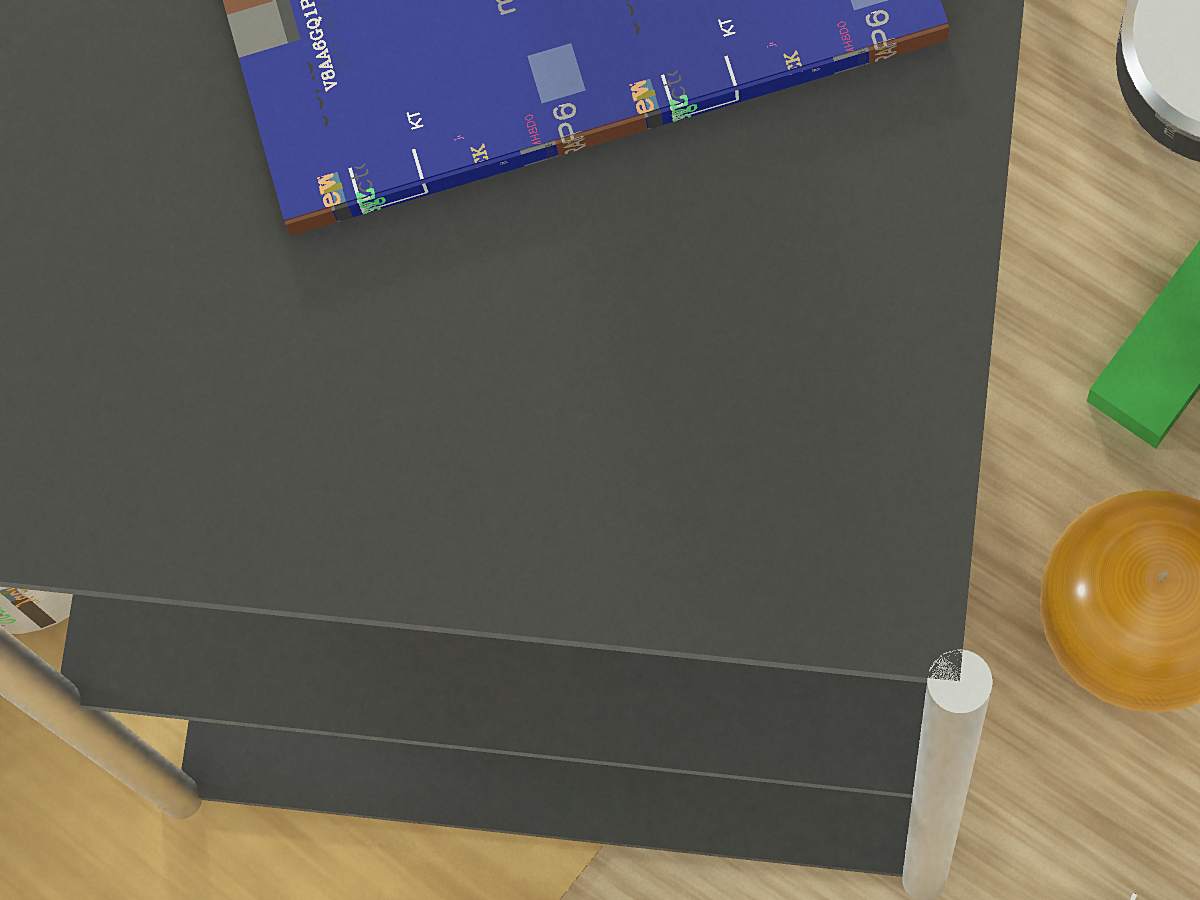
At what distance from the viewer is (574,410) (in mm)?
853

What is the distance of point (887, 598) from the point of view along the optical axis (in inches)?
32.88

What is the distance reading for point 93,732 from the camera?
1.070 m

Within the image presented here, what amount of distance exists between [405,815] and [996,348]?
282 millimetres

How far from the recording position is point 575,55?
2.839 feet

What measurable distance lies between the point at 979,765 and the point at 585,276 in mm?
424

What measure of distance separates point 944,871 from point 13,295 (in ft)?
1.397

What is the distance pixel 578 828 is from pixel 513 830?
24 millimetres

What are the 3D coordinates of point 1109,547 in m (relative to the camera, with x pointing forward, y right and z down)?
(1.174, 0.178, 0.034)

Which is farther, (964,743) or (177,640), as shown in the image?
(177,640)

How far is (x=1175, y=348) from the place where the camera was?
1242 mm

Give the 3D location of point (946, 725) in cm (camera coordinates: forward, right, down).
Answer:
(84.8, 8.7, 6.9)

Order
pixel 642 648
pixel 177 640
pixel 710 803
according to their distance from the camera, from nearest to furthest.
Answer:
pixel 642 648 < pixel 177 640 < pixel 710 803

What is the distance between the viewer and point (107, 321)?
0.867 metres

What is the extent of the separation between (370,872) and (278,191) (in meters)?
0.430

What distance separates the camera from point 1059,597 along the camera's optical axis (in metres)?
1.183

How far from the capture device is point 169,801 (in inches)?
47.36

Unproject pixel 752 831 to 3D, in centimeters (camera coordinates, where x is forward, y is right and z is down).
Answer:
(121.7, 5.5, 13.8)

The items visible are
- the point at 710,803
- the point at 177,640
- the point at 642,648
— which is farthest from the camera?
the point at 710,803

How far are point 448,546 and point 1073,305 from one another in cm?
48.0

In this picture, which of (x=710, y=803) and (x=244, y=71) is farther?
(x=710, y=803)

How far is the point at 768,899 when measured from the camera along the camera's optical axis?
122.1 centimetres

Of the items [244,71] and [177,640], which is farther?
[177,640]
